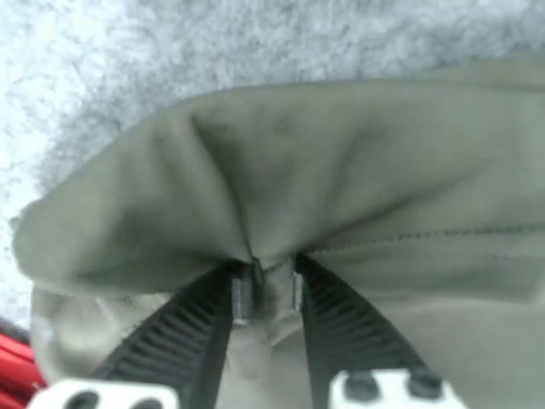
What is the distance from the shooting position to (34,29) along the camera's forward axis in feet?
0.288

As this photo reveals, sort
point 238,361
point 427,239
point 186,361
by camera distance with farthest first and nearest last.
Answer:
point 238,361
point 427,239
point 186,361

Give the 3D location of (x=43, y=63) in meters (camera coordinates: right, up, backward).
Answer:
(-0.054, 0.034, -0.091)

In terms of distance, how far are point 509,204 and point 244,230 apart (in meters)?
0.073

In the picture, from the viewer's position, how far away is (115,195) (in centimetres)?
10.3

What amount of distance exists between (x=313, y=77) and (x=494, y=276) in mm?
78

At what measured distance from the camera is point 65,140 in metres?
0.100

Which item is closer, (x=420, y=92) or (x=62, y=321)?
(x=420, y=92)

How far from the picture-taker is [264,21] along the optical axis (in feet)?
0.294

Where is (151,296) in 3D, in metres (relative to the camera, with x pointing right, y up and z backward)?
(-0.038, -0.029, -0.121)

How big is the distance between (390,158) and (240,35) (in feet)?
0.157

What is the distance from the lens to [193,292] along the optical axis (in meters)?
0.104

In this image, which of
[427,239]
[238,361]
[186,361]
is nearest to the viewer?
[186,361]

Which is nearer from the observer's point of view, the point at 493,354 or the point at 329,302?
the point at 329,302

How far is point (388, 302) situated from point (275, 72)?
0.251 ft

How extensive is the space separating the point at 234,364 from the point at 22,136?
95 mm

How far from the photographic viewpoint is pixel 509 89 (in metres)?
0.091

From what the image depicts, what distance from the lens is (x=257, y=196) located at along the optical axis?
10.7cm

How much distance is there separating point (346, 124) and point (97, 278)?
0.082m

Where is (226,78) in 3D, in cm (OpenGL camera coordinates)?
(-1.1, 3.1, -9.6)

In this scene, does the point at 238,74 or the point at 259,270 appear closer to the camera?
the point at 238,74

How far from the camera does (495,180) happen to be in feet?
0.334

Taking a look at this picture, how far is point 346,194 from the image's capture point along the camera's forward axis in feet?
0.344
